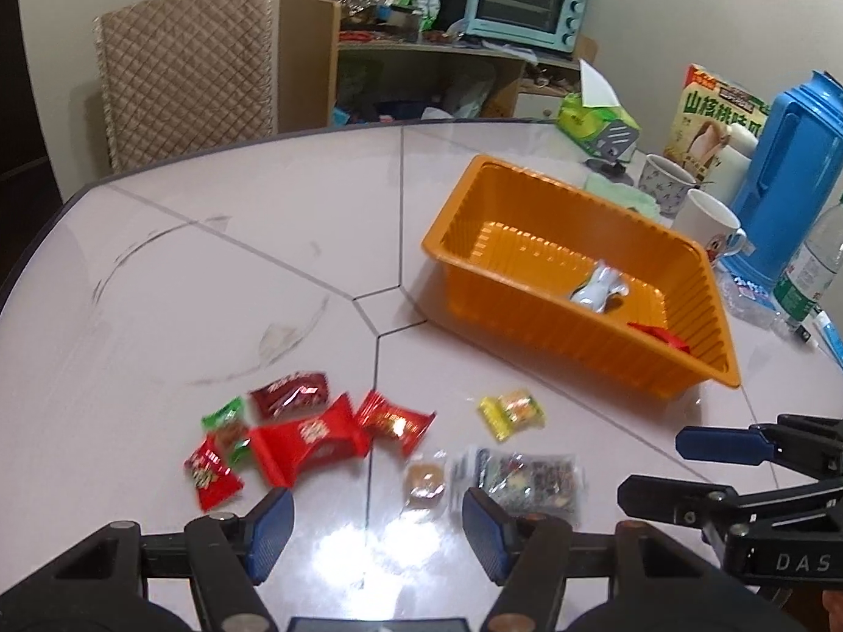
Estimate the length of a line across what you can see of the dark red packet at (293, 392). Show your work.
Physical size ≈ 4.9 cm
Endpoints: (255, 403), (327, 383)
Size in the image = sqrt((327 - 255)^2 + (403 - 383)^2) = 75 px
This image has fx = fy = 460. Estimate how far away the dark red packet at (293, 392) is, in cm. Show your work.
Distance from the camera = focal length * physical size / size in the image = 460 * 4.9 / 75 = 30.1 cm
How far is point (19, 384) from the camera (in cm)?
28.3
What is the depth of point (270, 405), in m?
0.284
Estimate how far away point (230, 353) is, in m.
0.321
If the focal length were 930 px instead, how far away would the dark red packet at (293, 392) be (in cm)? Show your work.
Distance from the camera = focal length * physical size / size in the image = 930 * 4.9 / 75 = 60.8 cm
